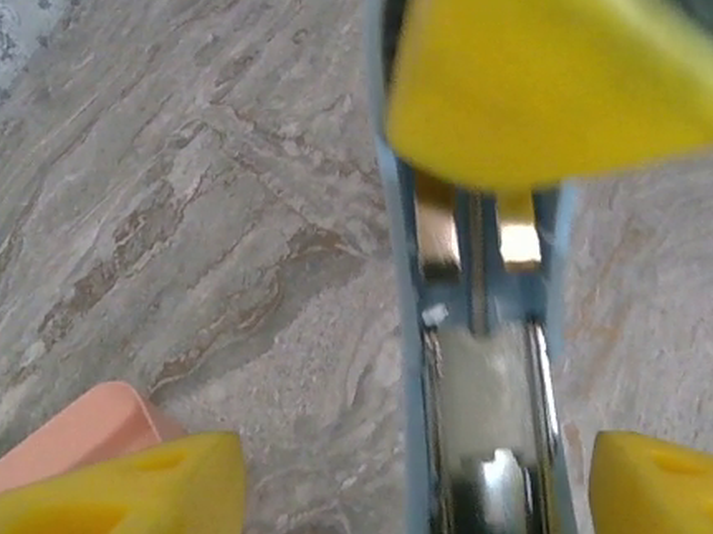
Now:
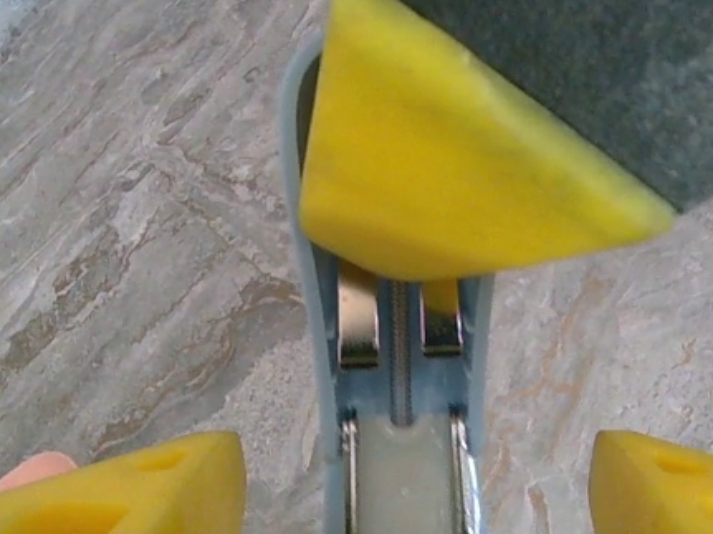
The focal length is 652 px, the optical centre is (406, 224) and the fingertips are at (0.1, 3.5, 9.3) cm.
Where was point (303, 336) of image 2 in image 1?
[349, 280]
